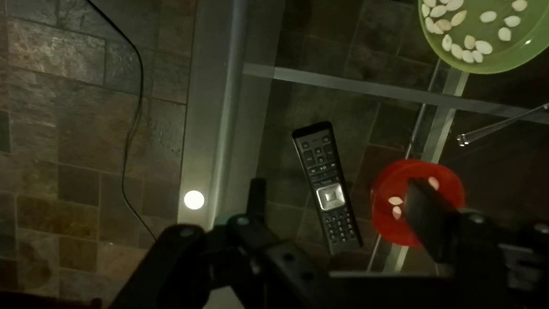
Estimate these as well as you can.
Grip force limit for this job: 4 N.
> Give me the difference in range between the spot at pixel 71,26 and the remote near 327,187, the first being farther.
26.3 inches.
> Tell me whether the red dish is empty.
No, it isn't.
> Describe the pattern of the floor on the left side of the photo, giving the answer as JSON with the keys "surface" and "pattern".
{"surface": "floor", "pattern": "rectangular tiles in mixed brown and grey tones"}
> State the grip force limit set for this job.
4 N
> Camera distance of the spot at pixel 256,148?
19.0 inches.
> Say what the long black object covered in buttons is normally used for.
It is normally used to control a TV or similar device from a distance.
